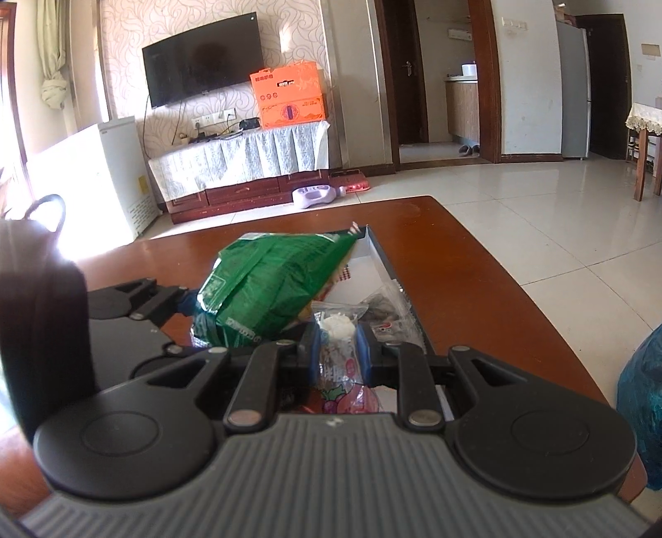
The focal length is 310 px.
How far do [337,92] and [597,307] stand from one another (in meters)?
2.10

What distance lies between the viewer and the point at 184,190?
6.301 ft

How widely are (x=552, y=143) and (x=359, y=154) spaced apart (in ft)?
6.35

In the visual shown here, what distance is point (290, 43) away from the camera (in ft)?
6.12

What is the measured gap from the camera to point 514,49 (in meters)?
1.86

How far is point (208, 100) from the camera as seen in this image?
6.595 ft

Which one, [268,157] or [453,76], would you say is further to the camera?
[453,76]

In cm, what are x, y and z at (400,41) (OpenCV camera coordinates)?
(71.7, -240.0, 276.3)

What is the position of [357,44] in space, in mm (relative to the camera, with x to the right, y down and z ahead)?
(155, -1576, 1880)

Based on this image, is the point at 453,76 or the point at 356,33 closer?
the point at 356,33

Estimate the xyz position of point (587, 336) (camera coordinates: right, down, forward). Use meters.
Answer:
(0.802, 0.253, 0.712)

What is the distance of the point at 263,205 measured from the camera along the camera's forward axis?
2047 millimetres

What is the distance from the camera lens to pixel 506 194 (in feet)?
5.74

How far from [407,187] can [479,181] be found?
0.57 m

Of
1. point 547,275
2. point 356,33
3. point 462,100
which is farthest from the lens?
point 462,100

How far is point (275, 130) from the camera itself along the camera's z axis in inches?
69.88

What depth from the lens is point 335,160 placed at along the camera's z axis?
2.28m

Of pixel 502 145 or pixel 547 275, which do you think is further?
pixel 502 145

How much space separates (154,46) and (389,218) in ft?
8.04

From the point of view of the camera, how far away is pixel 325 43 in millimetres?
1867

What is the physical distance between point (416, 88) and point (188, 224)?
2809 mm

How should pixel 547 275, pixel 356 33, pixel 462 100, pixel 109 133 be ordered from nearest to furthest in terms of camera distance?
pixel 547 275 → pixel 109 133 → pixel 356 33 → pixel 462 100

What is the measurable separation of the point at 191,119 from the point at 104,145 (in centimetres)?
77.9
